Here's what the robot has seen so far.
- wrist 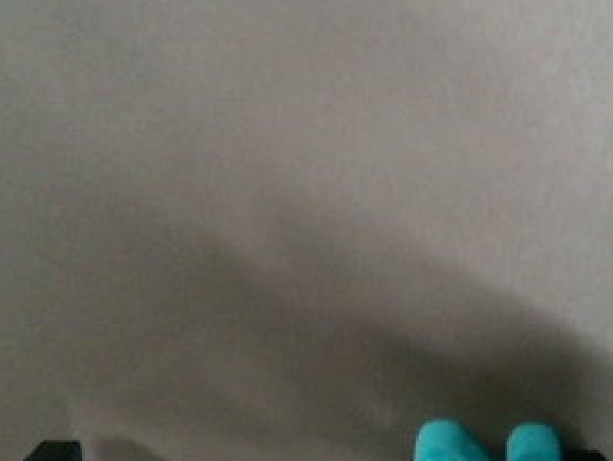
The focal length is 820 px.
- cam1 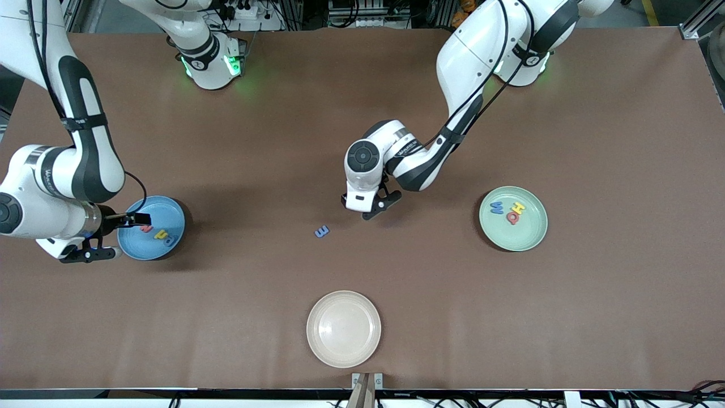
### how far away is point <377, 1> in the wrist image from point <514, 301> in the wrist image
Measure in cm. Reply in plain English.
Roughly 5.5 cm.

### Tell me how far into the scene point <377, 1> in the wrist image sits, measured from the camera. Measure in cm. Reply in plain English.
Roughly 12.6 cm.

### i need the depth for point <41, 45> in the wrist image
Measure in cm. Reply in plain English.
About 13.7 cm.

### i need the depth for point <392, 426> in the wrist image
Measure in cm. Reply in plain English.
It's roughly 14.9 cm from the lens.

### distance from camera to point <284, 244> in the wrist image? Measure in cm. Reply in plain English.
Looks like 14.1 cm.

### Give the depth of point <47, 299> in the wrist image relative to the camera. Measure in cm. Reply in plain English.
Its depth is about 15.2 cm.

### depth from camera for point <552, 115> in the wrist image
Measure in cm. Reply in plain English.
Point <552, 115> in the wrist image sits about 12.7 cm away.

